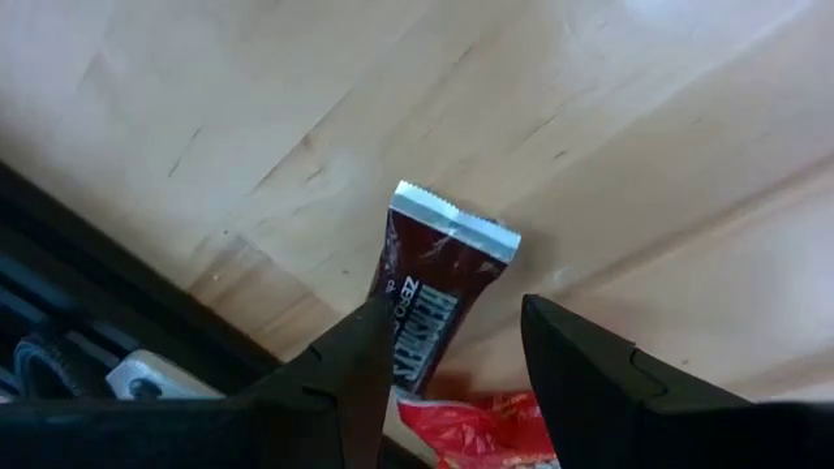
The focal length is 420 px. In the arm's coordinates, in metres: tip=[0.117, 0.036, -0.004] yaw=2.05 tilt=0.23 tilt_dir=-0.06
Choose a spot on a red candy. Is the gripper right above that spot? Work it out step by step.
Red candy: at (481, 424)
Going straight down, the gripper lands at: (459, 312)
Offset right in the image ≈ 0.009 m
Offset up in the image ≈ -0.044 m
Image right, in the arm's axes = (cos(yaw), sin(yaw)) = (cos(2.05), sin(2.05)) = (-0.461, 0.887)
Image up, in the arm's axes = (-sin(yaw), cos(yaw)) = (-0.887, -0.461)
Move = offset right × image right + offset up × image up = 0.009 × (-0.461, 0.887) + (-0.044) × (-0.887, -0.461) = (0.035, 0.028) m
Goal = tip + move = (0.117, 0.036) + (0.035, 0.028) = (0.152, 0.064) m
Length of the move = √(0.035² + 0.028²) = 0.045 m
Lined up (within 0.02 m)? 0.045 ≥ 0.02, so no
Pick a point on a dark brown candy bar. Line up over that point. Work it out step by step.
Dark brown candy bar: at (438, 293)
Going straight down, the gripper lands at: (459, 312)
Offset right in the image ≈ -0.006 m
Offset up in the image ≈ 0.008 m
Image right, in the arm's axes = (cos(yaw), sin(yaw)) = (cos(2.05), sin(2.05)) = (-0.461, 0.887)
Image up, in the arm's axes = (-sin(yaw), cos(yaw)) = (-0.887, -0.461)
Move = offset right × image right + offset up × image up = -0.006 × (-0.461, 0.887) + 0.008 × (-0.887, -0.461) = (-0.004, -0.009) m
Goal = tip + move = (0.117, 0.036) + (-0.004, -0.009) = (0.113, 0.027) m
Length of the move = √((-0.004)² + (-0.009)²) = 0.010 m
Lined up to begin with (within 0.02 m)? 0.010 < 0.02, so yes
